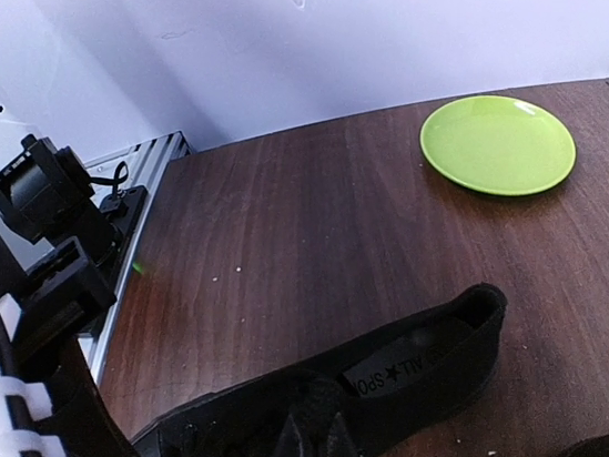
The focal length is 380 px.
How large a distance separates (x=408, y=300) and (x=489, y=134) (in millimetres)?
197

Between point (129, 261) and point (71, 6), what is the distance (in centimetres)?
34.0

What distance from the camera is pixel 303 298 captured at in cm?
27.8

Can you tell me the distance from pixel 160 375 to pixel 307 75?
0.380 m

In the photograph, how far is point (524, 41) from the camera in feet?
1.309

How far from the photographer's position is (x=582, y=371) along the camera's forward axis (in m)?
0.181

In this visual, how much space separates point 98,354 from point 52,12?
0.430 meters

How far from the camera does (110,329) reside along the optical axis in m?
0.305

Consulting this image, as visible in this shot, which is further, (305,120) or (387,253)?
(305,120)

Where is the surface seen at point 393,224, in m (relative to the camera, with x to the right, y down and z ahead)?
(0.072, -0.003, 0.301)

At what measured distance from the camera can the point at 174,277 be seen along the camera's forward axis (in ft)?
1.074

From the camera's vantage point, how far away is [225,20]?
1.300ft

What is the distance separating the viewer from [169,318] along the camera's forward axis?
0.977ft

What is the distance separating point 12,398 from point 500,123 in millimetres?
410

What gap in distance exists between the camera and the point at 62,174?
27.3cm

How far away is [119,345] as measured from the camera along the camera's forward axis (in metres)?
0.292

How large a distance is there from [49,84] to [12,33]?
10.1 centimetres

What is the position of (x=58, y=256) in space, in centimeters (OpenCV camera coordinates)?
(-9.2, 1.1, 11.9)

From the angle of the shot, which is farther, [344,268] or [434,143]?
[434,143]

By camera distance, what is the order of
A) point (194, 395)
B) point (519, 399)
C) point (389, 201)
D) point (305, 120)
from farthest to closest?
point (305, 120) → point (389, 201) → point (194, 395) → point (519, 399)

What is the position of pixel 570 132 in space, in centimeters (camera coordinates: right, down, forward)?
(27.7, -9.9, 31.5)

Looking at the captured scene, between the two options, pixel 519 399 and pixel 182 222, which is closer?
pixel 519 399

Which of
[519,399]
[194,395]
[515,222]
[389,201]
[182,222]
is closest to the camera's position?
[519,399]
